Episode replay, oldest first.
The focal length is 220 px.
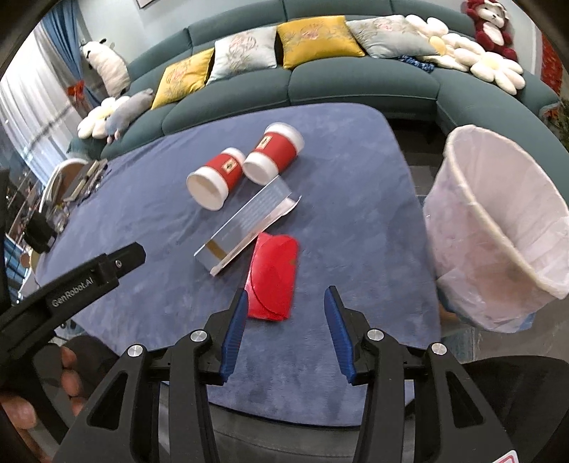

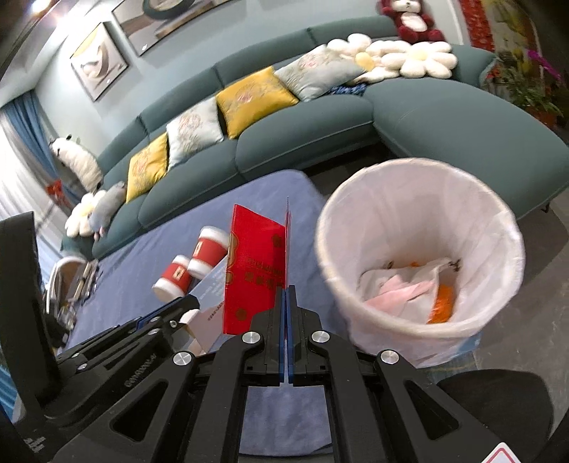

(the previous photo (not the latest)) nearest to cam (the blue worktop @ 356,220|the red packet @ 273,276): the red packet
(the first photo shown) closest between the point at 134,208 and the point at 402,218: the point at 402,218
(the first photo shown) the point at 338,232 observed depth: 259 millimeters
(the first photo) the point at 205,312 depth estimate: 238 millimeters
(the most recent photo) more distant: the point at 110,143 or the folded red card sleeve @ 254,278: the point at 110,143
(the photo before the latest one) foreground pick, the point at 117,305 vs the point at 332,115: the point at 117,305
